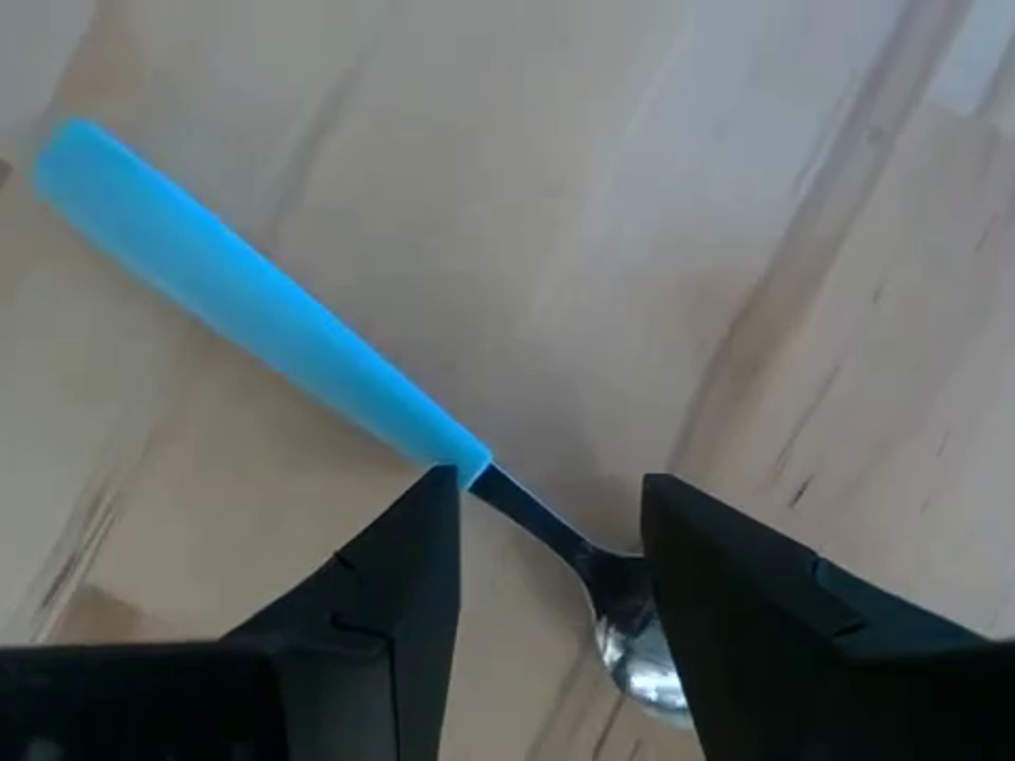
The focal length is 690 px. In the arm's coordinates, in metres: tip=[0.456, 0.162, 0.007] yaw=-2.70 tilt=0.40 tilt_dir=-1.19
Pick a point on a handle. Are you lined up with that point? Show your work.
Handle: at (117, 199)
Going straight down, the gripper lands at: (564, 490)
Gap right in the image ~ -0.069 m
Gap up in the image ~ 0.045 m
Image right, in the arm's axes = (cos(yaw), sin(yaw)) = (cos(-2.70), sin(-2.70)) = (-0.904, -0.427)
Image up, in the arm's axes = (-sin(yaw), cos(yaw)) = (0.427, -0.904)
Move = gap right * image right + gap up * image up = -0.069 * (-0.904, -0.427) + 0.045 * (0.427, -0.904) = (0.082, -0.011) m
Target = tip + move = (0.456, 0.162) + (0.082, -0.011) = (0.538, 0.151) m
Length of the move = sqrt(0.082**2 + (-0.011)**2) = 0.083 m
Lined up (within 0.02 m)? 0.083 >= 0.02, so no
